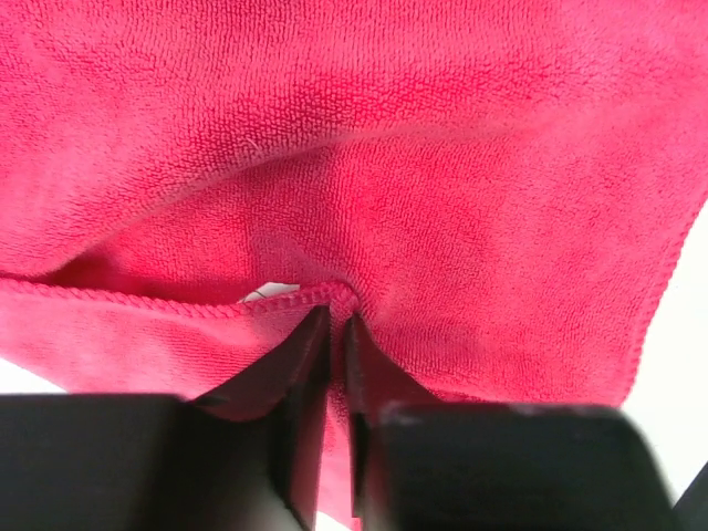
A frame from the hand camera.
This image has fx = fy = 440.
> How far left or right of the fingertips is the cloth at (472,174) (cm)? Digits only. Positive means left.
-4.1
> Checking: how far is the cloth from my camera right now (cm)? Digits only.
12.9
